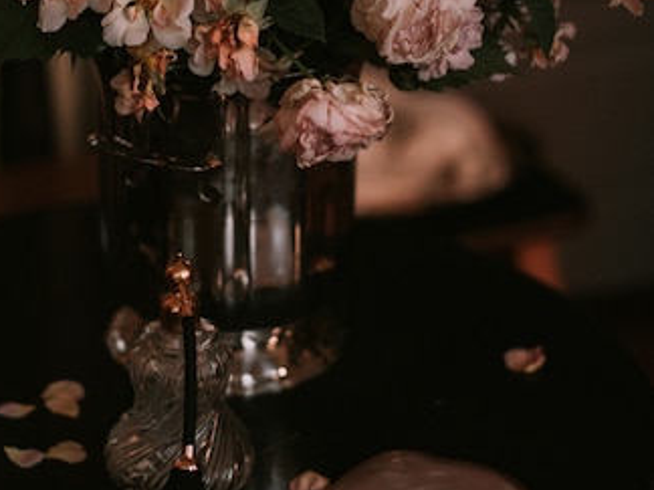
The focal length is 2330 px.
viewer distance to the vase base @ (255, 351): 53.3 inches
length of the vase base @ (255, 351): 5.3 inches
